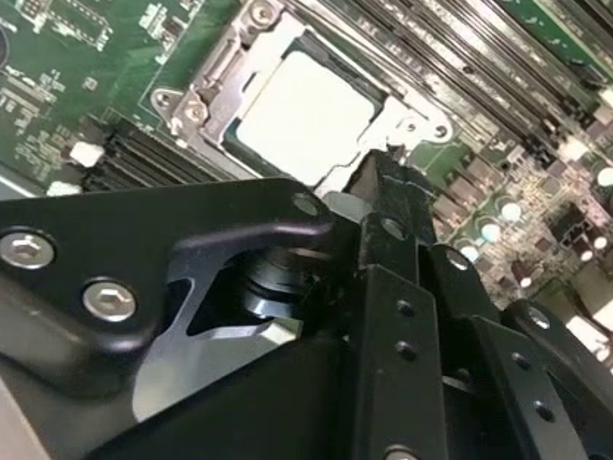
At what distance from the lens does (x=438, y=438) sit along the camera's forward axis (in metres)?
0.068

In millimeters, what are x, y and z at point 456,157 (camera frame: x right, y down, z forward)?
(61, -30, 235)

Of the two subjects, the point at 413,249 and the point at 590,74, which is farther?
the point at 590,74

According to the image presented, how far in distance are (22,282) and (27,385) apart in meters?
0.012

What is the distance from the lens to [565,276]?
0.261 meters

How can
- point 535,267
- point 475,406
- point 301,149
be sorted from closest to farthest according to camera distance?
1. point 475,406
2. point 301,149
3. point 535,267

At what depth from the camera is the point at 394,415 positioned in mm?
69

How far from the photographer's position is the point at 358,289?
0.095m

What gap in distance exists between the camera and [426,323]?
90mm

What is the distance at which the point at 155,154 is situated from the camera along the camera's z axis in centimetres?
23.9

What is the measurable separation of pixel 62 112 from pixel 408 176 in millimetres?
149

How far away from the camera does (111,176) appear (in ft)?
0.797

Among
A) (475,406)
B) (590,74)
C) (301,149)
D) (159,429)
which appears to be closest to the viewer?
(159,429)

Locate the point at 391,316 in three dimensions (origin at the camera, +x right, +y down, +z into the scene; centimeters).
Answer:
(1.3, 1.3, 8.8)

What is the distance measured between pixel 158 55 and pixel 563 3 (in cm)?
14.9

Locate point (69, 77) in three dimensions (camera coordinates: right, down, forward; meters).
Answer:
(-0.089, -0.058, 0.227)

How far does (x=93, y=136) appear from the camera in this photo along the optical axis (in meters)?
0.220

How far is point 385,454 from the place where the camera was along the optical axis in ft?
0.206

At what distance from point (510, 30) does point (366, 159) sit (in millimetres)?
93

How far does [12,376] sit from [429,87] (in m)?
0.186

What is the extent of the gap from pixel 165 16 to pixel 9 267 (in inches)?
6.61

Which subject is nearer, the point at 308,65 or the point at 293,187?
the point at 293,187

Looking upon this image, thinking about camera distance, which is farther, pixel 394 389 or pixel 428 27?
pixel 428 27
